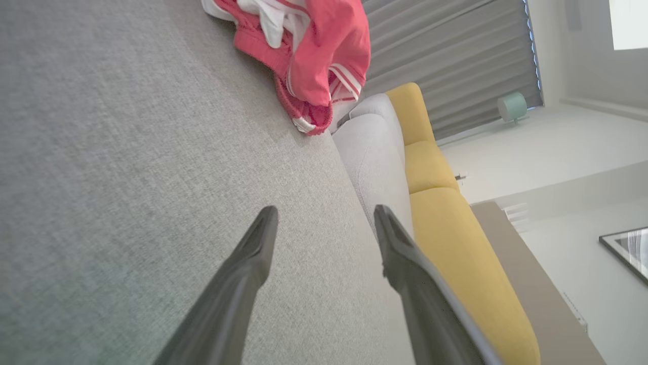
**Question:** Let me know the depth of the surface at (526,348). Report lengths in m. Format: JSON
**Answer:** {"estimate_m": 0.695}

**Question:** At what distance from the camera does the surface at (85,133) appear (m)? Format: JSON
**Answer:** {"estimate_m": 0.100}

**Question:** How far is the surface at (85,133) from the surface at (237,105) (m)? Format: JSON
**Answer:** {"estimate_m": 0.104}

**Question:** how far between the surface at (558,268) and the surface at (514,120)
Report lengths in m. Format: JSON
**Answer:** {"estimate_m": 2.379}

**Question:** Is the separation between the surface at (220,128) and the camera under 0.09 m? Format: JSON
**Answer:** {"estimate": false}

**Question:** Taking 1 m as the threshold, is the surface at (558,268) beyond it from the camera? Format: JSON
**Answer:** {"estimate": true}

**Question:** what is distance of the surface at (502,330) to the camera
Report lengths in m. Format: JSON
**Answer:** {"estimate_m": 0.728}

